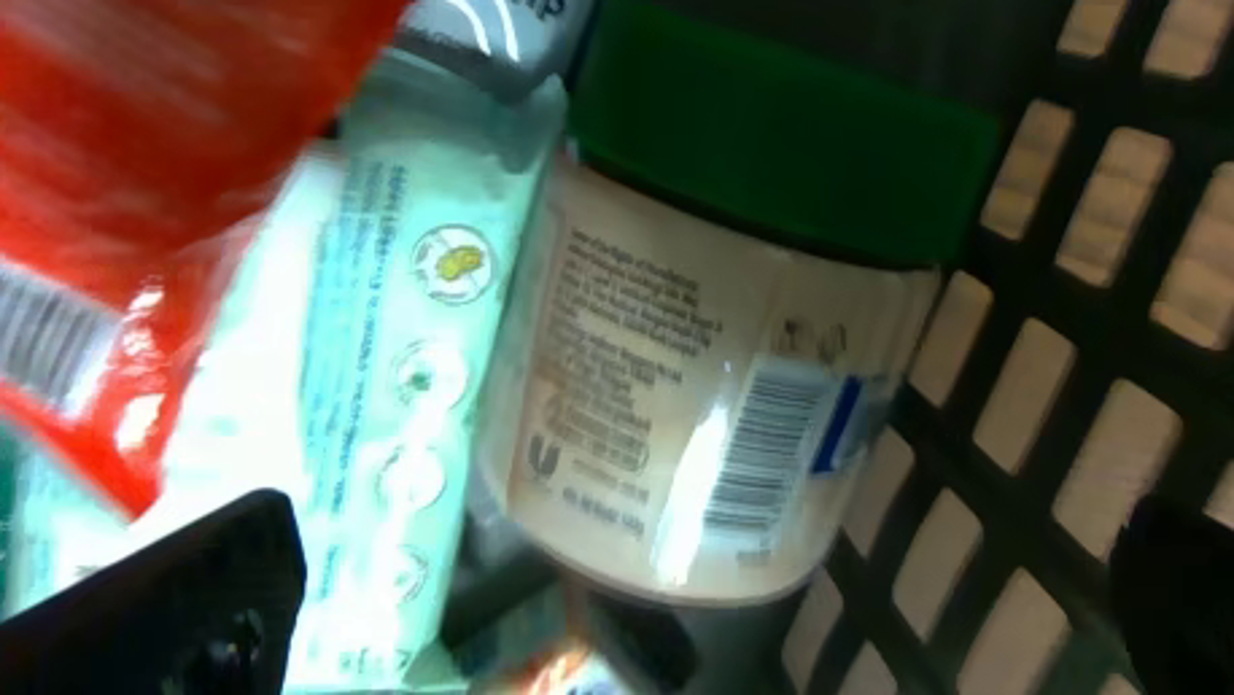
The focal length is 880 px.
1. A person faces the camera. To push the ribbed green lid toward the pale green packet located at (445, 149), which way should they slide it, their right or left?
right
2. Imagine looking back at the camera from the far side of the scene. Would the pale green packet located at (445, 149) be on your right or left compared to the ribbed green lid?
right
